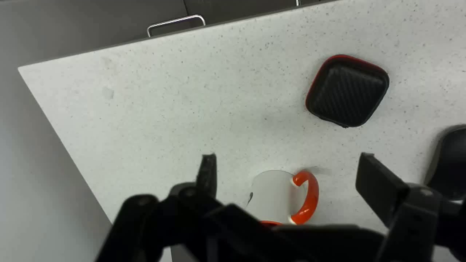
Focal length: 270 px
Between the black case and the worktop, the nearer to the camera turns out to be the black case.
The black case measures 72 mm across.
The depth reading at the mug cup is 356 mm.
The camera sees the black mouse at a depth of 315 mm.
